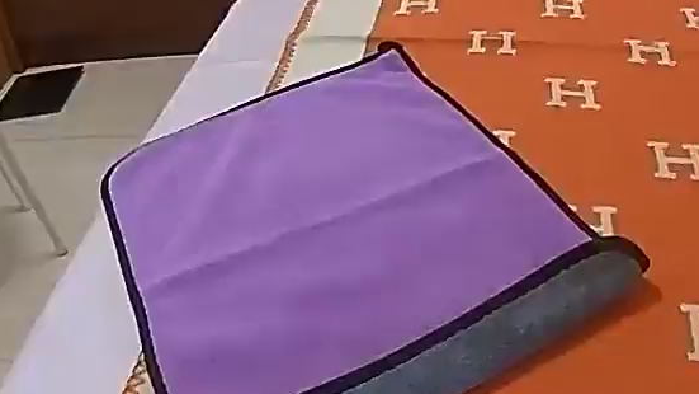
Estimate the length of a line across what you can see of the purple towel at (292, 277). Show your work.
True size ≈ 29.6 cm
Edges: (141, 339), (539, 178)
Size in pixels = sqrt((539 - 141)^2 + (339 - 178)^2) = 429 px
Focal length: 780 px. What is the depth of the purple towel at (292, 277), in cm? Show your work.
Distance from the camera = focal length * true size / size in pixels = 780 * 29.6 / 429 = 53.8 cm
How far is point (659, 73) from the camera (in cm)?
67.4
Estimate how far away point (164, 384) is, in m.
0.43
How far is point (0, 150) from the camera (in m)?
1.54
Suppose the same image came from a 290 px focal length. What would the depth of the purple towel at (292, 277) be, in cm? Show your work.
Distance from the camera = focal length * true size / size in pixels = 290 * 29.6 / 429 = 20.0 cm
